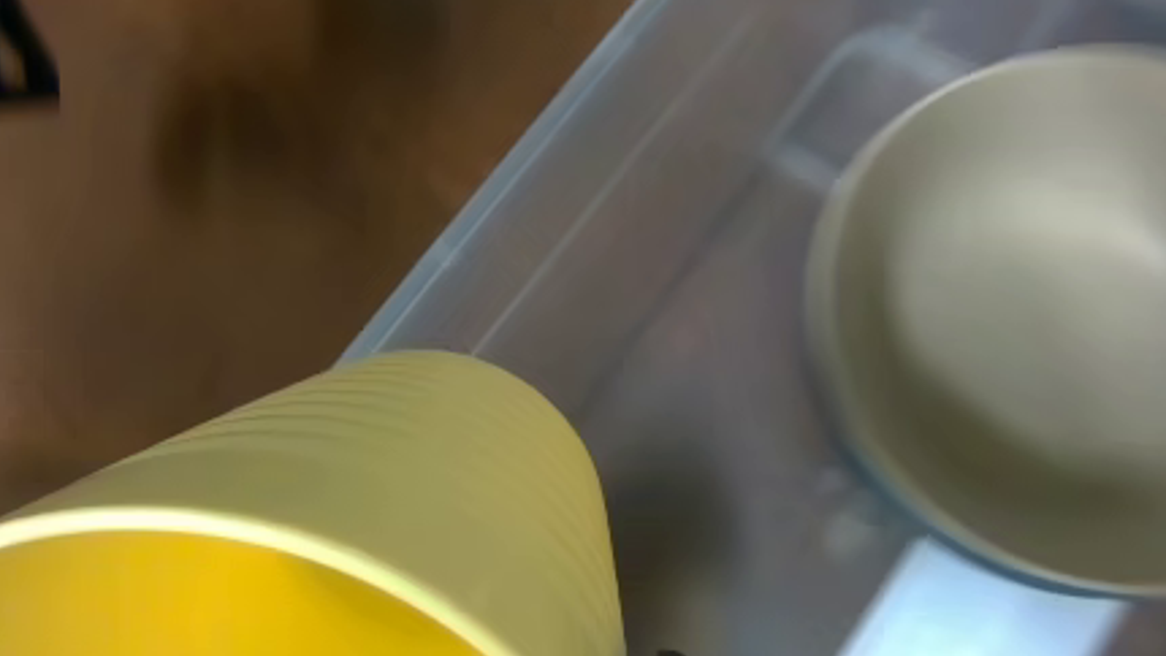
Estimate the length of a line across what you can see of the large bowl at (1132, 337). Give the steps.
Physical size: about 16.3 cm
Edge pixels: (1130, 50), (1130, 592)
Apparent size = 592 - 50 = 542 px
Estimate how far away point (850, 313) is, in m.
0.290
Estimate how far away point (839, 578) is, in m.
0.336
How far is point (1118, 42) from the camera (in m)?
0.305
